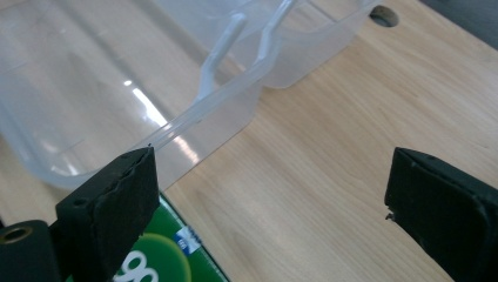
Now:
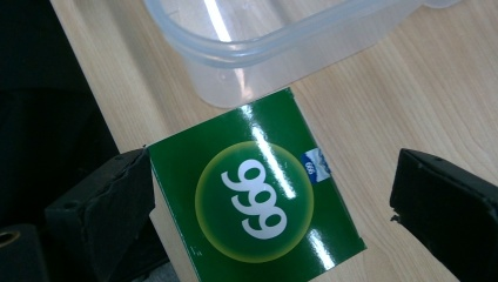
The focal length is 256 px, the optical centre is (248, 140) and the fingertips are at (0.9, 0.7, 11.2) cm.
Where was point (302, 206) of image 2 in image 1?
[181, 278]
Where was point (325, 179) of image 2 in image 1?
[196, 249]
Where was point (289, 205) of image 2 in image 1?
[170, 279]
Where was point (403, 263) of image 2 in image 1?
out of view
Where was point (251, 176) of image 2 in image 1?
[134, 266]
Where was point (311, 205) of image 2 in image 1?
[189, 275]
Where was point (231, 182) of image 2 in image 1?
[118, 276]
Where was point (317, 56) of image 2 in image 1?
[204, 143]
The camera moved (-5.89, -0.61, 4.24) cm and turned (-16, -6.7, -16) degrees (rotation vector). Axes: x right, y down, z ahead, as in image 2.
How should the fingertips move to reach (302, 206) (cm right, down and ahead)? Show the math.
In image 1: (181, 278)
Lens distortion: small
Corrected for the turn = (181, 278) rotated by (16, 6.7, 16) degrees = (195, 178)
Disparity in x = 195 - 302 = -107 px
Pixels from centre = 195 - 248 = -53 px
Depth = (focal length * move right - pixels from centre * move ahead) / disparity = (256 * (-5.89) - (-53) * 4.24) / (-107) = (-1507.84 - (-224.72)) / (-107) = -1283.12 / (-107) = 12.0 cm
Right of the camera = (x - centre x) * depth / focal length = (302 - 248) * 12.0 / 256 = 2.5 cm
Down from the camera = (y - centre y) * depth / focal length = (206 - 140) * 12.0 / 256 = 3.1 cm
From the fingertips = (right, down, depth) - fingertips = (2.5, 3.1, 12.0) - (0.9, 0.7, 11.2) = (1.6, 2.4, 0.8) cm
Between the fingers? no
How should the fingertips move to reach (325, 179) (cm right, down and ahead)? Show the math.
In image 1: (196, 249)
Lens distortion: small
Corrected for the turn = (196, 249) rotated by (16, 6.7, 16) degrees = (213, 159)
Disparity in x = 213 - 325 = -112 px
Pixels from centre = 213 - 248 = -35 px
Depth = (focal length * move right - pixels from centre * move ahead) / disparity = (256 * (-5.89) - (-35) * 4.24) / (-112) = (-1507.84 - (-148.4)) / (-112) = -1359.44 / (-112) = 12.1 cm
Right of the camera = (x - centre x) * depth / focal length = (325 - 248) * 12.1 / 256 = 3.6 cm
Down from the camera = (y - centre y) * depth / focal length = (179 - 140) * 12.1 / 256 = 1.8 cm
From the fingertips = (right, down, depth) - fingertips = (3.6, 1.8, 12.1) - (0.9, 0.7, 11.2) = (2.7, 1.1, 0.9) cm
Between the fingers? maybe
